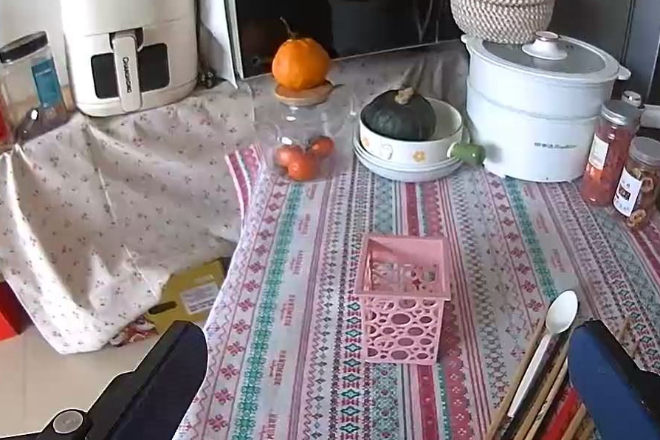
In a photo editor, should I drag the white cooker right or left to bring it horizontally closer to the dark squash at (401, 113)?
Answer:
left
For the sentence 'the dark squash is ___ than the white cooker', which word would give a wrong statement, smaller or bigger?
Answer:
bigger
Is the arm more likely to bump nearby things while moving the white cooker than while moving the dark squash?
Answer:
yes
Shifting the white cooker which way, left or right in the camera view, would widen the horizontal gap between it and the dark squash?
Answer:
right
